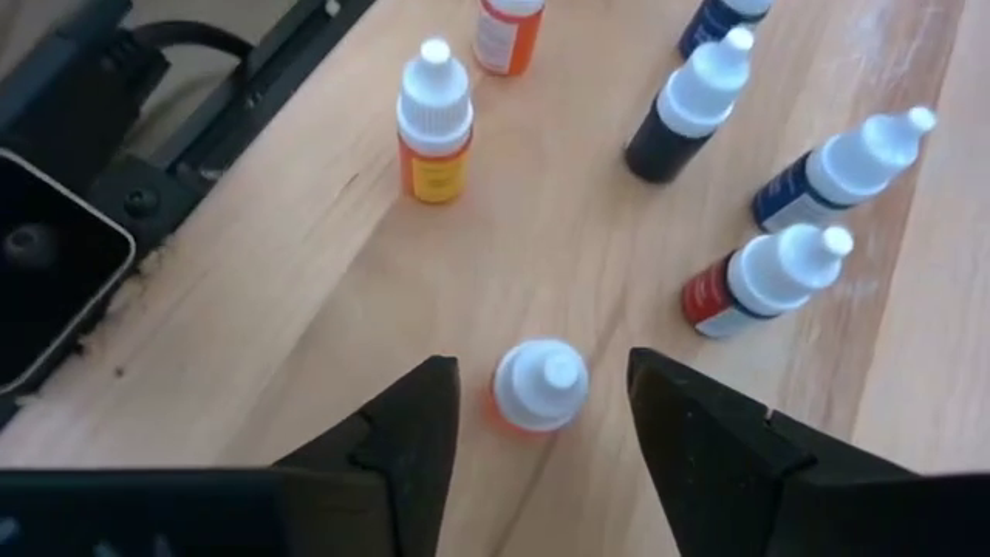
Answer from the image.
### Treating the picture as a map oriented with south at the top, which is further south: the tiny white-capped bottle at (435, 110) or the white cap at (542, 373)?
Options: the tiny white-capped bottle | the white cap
the tiny white-capped bottle

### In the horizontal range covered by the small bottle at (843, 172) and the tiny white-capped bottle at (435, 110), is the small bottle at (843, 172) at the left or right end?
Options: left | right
right

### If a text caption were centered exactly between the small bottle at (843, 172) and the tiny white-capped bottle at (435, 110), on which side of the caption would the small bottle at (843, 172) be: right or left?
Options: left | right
right

